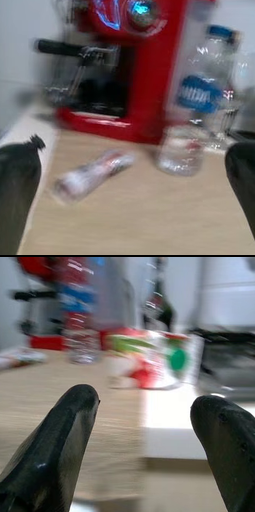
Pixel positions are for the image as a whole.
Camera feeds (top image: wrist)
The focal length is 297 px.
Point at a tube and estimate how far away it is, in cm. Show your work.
Pixel: (91, 172)
Edge pixels: (88, 163), (99, 185)
Size in pixels = sqrt((99 - 88)**2 + (185 - 163)**2) = 25 px
Real size ~ 3.0 cm
Distance from the camera = focal length * real size / size in pixels = 297 * 3.0 / 25 = 35.6 cm
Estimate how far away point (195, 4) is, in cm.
48.3
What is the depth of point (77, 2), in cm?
50.7
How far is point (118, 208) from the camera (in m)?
0.320
